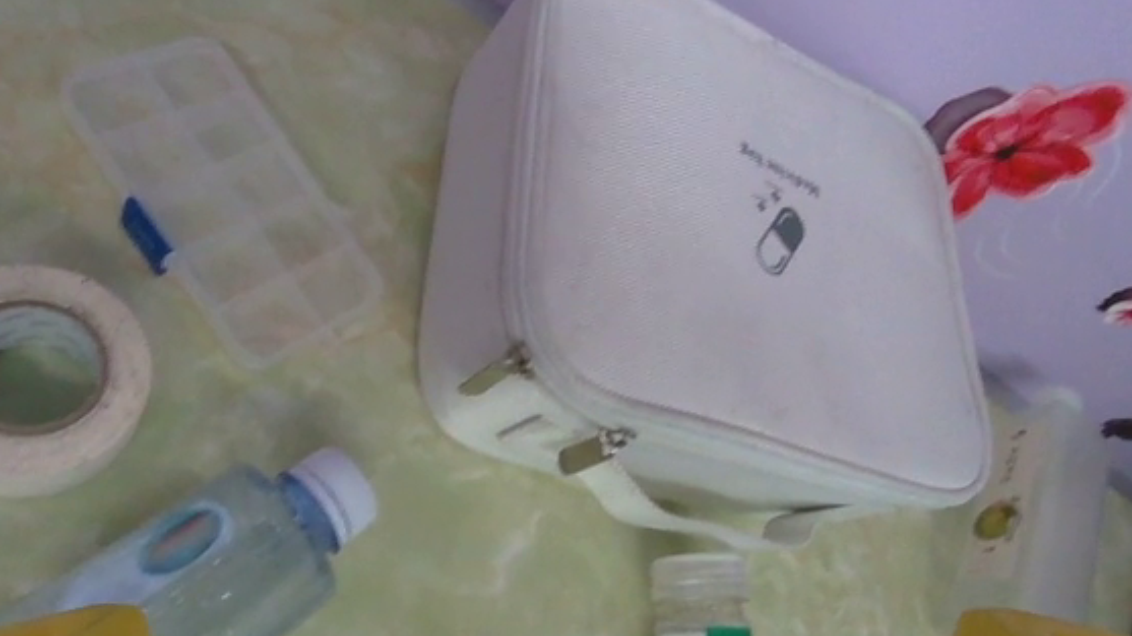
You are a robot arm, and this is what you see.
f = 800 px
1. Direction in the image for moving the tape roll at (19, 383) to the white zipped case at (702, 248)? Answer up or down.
up
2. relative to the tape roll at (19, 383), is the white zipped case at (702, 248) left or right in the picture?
right
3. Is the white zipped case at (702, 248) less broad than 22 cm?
no
